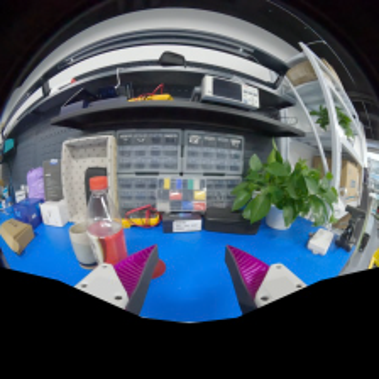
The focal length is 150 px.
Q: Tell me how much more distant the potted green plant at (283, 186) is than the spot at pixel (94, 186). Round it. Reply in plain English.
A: 25 cm, approximately.
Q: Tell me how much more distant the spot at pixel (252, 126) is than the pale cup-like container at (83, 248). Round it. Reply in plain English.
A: 37 cm, approximately.
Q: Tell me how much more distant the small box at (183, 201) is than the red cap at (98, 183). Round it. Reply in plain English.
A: 39 cm, approximately.
